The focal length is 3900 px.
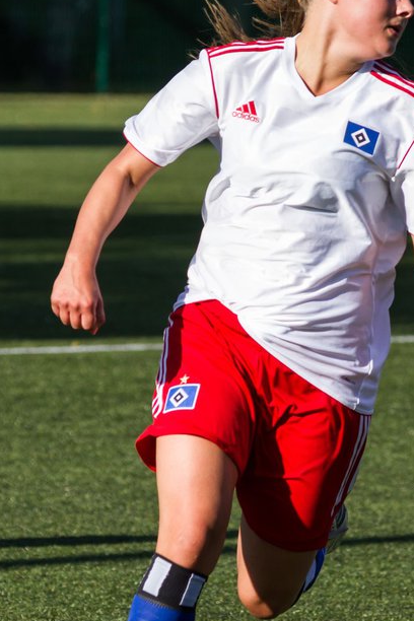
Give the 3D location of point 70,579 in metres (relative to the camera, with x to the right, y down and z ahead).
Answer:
(-0.39, 0.76, 11.01)

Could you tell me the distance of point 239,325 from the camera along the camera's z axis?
8031 millimetres

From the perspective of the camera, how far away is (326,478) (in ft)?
26.3

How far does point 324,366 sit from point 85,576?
3200mm

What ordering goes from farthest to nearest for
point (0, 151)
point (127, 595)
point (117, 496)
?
1. point (0, 151)
2. point (117, 496)
3. point (127, 595)

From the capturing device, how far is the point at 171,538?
7.57 metres

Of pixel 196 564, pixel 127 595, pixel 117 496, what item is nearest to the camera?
pixel 196 564

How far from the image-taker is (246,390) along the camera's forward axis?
7.85 metres

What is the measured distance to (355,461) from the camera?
8.15m

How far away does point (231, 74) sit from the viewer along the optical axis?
825 centimetres

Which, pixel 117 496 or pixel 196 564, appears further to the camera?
pixel 117 496

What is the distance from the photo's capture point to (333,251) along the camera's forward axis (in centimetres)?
804

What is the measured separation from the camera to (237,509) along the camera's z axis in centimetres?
1304

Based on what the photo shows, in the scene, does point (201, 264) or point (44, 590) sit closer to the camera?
point (201, 264)

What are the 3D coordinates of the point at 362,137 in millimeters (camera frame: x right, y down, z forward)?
(320, -355, 8005)

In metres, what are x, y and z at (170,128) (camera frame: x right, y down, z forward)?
(-0.08, -0.38, 8.23)

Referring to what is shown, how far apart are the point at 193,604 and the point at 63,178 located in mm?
30235

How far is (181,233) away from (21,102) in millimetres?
38349

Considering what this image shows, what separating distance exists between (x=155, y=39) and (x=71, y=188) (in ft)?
118

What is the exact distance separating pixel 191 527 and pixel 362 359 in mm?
775

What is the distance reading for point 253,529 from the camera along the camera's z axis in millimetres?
8248

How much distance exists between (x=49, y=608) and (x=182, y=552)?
2.90 metres

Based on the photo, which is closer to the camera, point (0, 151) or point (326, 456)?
point (326, 456)
